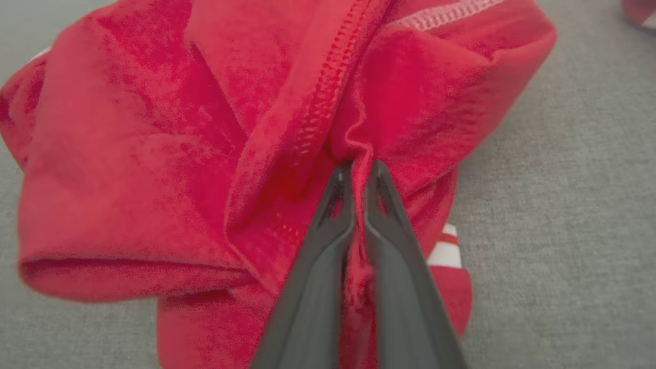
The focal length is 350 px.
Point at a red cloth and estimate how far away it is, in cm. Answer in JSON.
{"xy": [318, 47], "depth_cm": 9.1}
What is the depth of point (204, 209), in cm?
10.1
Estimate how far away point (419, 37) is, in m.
0.093
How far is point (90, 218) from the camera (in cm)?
9.6
